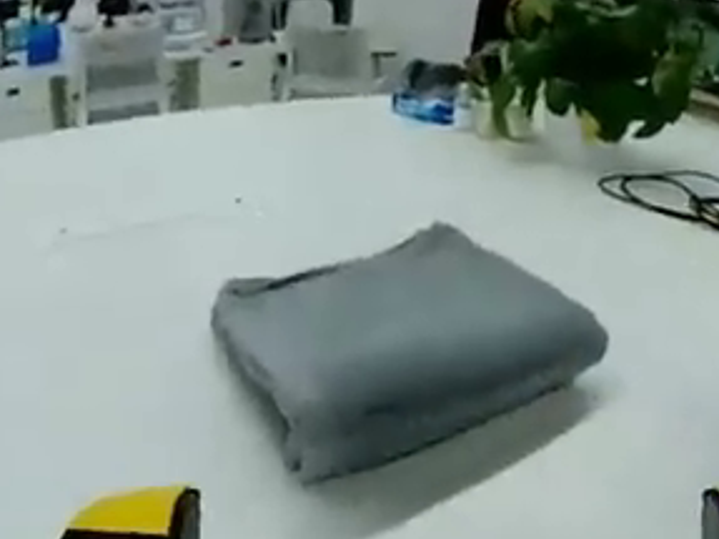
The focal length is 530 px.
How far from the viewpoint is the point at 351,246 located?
1.553 ft

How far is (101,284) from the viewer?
15.92 inches

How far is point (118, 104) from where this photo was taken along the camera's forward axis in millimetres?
2438

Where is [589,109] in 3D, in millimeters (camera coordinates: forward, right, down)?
(673, 318, -228)

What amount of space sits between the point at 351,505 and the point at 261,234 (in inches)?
12.39

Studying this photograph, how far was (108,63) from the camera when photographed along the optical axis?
238.0 cm

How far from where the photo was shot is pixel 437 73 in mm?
964

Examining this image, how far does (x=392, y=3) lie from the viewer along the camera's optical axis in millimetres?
3348

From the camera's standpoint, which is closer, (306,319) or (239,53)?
(306,319)

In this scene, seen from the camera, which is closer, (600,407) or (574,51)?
(600,407)

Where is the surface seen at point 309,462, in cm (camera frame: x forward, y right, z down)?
(21.8, -2.4, 8.2)

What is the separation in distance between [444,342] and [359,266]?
0.382 ft

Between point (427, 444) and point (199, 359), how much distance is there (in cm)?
15.4

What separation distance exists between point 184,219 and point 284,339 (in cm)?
31.4

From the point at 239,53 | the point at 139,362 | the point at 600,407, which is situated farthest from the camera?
the point at 239,53

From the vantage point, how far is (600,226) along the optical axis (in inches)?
21.10

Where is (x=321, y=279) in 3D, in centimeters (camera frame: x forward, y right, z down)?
(34.2, -2.4, 0.6)

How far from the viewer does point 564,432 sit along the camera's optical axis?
0.265 metres

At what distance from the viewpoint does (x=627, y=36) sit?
0.620 meters

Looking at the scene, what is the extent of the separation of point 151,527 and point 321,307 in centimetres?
21.0

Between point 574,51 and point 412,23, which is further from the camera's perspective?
point 412,23

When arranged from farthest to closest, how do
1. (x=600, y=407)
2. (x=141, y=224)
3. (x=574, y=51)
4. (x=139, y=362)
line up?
1. (x=574, y=51)
2. (x=141, y=224)
3. (x=139, y=362)
4. (x=600, y=407)

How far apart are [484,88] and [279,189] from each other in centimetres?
40.4
